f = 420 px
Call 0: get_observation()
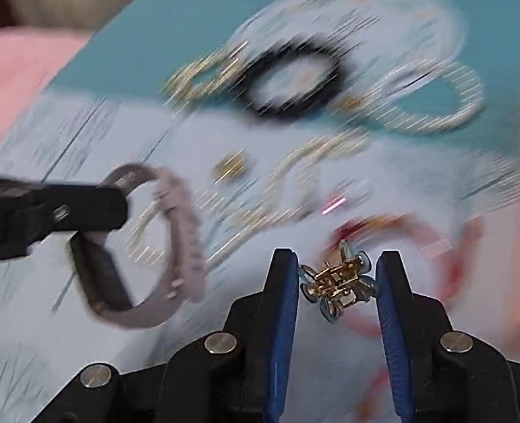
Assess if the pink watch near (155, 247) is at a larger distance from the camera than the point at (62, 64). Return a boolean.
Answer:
False
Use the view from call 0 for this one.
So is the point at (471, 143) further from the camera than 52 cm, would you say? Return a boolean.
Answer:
False
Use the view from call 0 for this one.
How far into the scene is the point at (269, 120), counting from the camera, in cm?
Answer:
27.2
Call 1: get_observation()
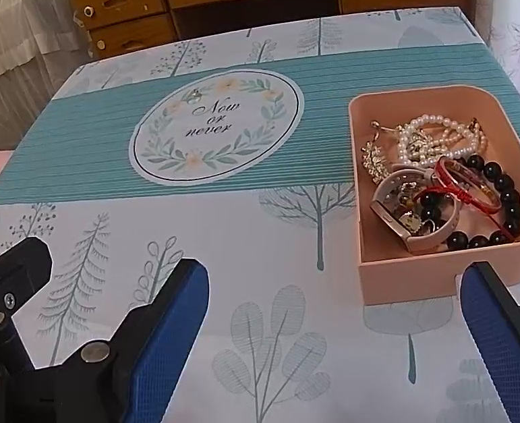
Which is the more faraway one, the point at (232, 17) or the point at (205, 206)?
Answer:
point at (232, 17)
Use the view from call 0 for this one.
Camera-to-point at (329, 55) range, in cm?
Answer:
29.6
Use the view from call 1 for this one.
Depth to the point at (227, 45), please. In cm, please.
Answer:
58.4
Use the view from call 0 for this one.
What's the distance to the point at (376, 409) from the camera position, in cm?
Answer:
15.2
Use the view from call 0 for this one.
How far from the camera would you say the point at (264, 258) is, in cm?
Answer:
21.2
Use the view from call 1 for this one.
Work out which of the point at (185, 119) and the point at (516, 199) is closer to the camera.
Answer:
point at (516, 199)
